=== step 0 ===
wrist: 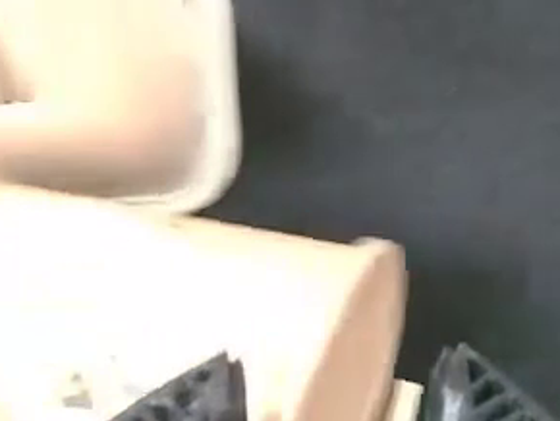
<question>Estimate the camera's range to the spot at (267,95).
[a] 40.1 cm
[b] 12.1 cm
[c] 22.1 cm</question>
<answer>c</answer>
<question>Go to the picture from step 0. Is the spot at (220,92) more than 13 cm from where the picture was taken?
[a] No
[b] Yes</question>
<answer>b</answer>
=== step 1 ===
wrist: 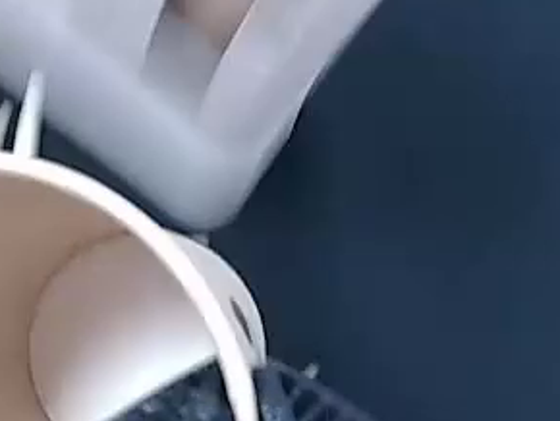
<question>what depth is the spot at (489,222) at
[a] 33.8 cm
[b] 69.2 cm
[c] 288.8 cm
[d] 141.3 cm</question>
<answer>a</answer>
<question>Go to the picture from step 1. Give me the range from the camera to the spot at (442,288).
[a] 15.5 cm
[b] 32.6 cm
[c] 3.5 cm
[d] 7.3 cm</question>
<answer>b</answer>
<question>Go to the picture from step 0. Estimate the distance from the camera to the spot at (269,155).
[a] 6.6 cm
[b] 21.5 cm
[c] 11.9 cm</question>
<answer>b</answer>
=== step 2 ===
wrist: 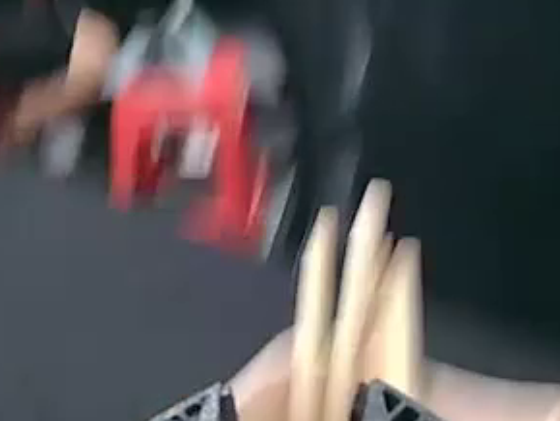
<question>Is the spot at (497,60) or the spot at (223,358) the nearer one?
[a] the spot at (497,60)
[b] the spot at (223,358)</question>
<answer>b</answer>
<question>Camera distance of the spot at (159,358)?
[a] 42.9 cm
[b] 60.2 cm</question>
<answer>a</answer>
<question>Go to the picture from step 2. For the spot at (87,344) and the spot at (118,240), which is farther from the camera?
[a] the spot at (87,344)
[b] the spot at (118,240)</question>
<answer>b</answer>
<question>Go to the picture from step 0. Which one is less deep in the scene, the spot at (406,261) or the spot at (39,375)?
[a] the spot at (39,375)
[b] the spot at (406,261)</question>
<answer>a</answer>
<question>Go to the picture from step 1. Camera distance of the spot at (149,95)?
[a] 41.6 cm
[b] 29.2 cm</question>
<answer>b</answer>
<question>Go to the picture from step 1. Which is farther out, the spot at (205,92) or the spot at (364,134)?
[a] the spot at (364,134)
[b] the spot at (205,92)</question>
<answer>a</answer>
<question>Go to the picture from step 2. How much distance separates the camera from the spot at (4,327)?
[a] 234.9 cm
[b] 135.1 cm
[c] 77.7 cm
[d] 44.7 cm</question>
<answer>d</answer>
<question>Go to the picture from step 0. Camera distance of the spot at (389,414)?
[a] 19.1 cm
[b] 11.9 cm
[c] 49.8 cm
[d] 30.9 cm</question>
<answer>a</answer>
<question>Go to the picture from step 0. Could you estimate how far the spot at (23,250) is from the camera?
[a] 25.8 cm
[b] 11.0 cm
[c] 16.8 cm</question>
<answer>c</answer>
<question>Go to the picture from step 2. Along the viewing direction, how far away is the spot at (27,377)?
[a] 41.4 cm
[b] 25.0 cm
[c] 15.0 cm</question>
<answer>a</answer>
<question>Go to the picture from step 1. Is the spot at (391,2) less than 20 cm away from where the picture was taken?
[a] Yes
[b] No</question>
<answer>b</answer>
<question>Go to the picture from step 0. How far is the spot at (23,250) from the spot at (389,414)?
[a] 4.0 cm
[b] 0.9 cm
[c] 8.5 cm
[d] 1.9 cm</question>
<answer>c</answer>
